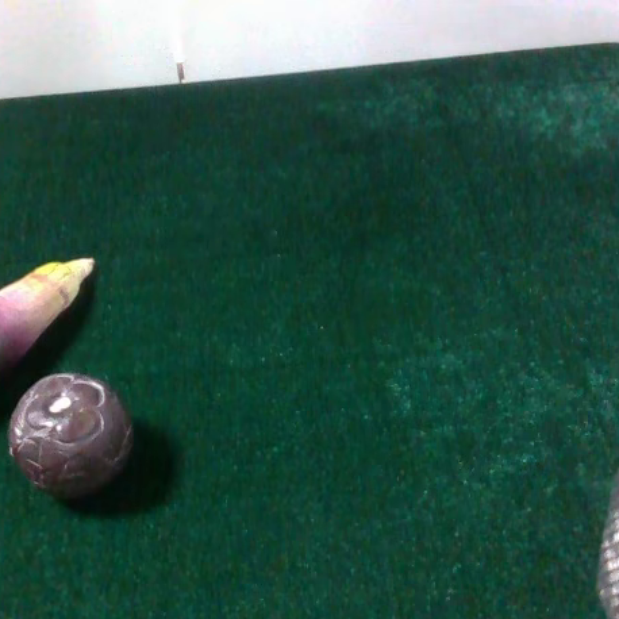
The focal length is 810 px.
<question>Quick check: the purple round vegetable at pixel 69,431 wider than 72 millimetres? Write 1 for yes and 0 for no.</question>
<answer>0</answer>
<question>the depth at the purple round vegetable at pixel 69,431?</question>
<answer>Around 38.0 centimetres.</answer>
